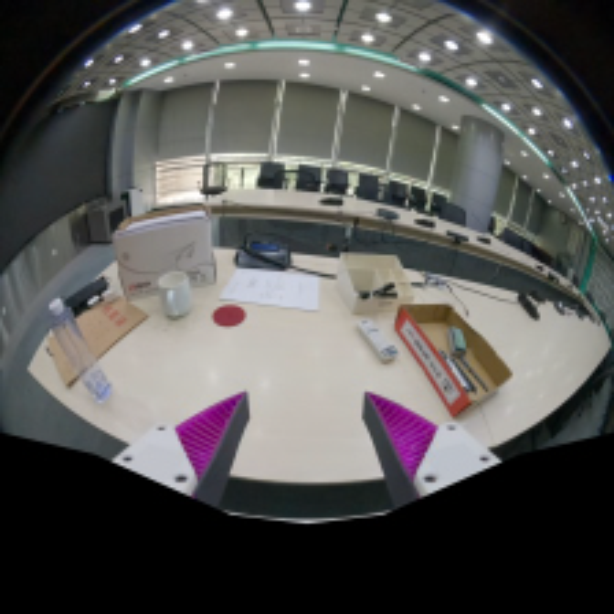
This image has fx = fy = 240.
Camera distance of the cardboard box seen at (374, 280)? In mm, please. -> 748 millimetres.
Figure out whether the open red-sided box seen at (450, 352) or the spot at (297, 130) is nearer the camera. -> The open red-sided box seen at (450, 352).
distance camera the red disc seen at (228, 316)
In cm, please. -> 61 centimetres.
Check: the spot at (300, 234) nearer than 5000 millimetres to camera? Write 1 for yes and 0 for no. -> 1
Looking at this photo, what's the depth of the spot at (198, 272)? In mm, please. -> 681 millimetres.
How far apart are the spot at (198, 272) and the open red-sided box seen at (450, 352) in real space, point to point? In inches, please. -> 31 inches.
